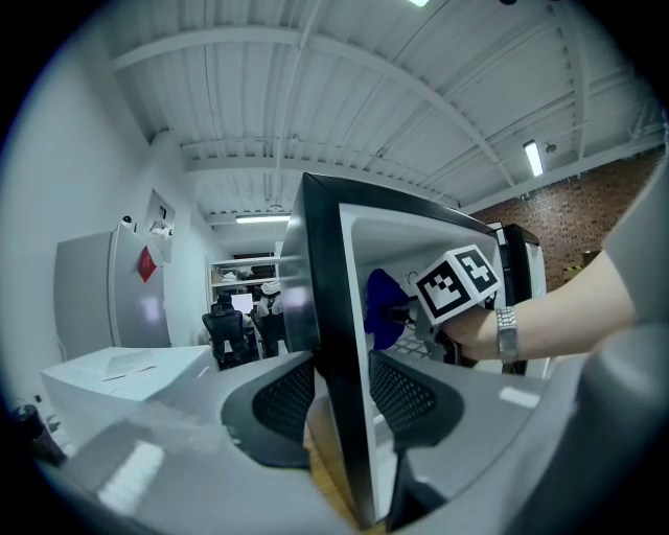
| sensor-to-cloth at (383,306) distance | 0.3 m |
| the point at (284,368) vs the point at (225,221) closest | The point at (284,368) |
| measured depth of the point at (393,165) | 2.2 m |
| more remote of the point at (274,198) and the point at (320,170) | The point at (274,198) |
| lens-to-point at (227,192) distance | 2.2 m |
